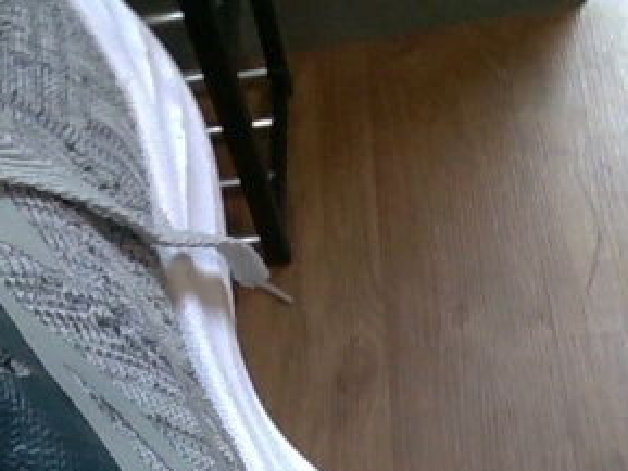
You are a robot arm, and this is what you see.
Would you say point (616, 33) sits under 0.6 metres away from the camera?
No

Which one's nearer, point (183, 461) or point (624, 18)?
point (183, 461)

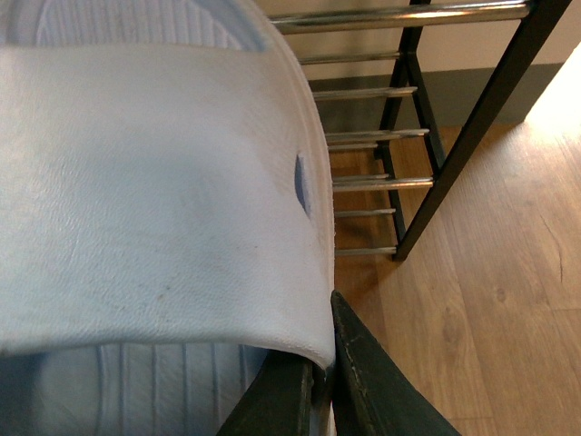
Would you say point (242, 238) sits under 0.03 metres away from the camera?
No

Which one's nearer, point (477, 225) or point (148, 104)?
point (148, 104)

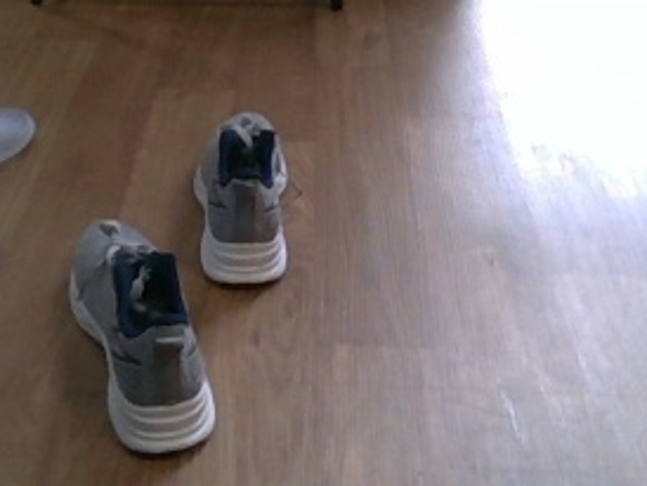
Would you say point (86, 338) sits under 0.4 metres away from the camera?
No

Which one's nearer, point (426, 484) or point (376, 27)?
point (426, 484)

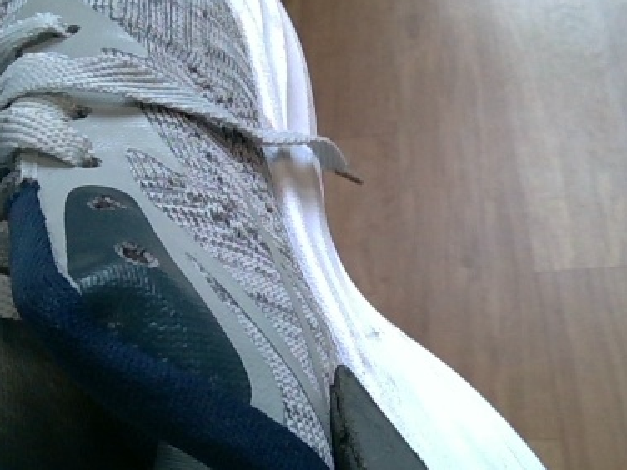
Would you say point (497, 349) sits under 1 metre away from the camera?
Yes

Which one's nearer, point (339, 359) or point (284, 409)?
point (284, 409)

